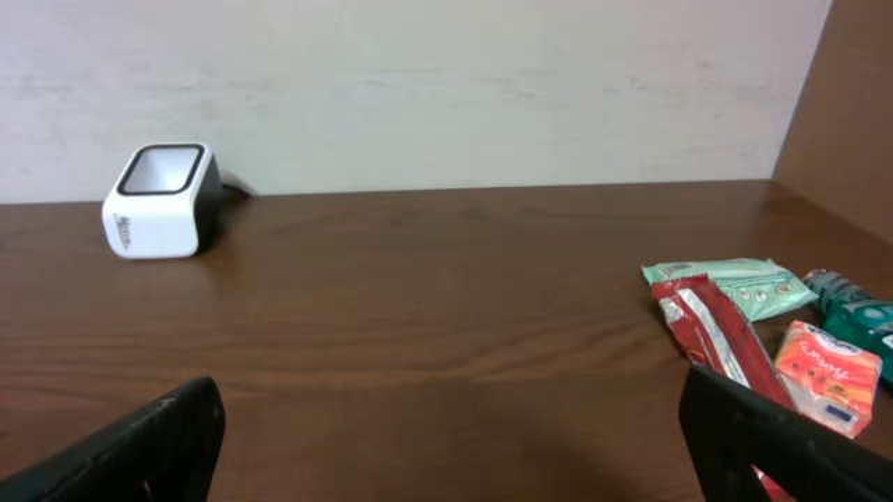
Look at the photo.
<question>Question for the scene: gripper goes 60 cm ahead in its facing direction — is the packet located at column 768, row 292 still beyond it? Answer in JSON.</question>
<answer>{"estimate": false}</answer>
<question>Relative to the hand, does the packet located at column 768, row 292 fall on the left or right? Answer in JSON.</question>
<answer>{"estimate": "right"}</answer>
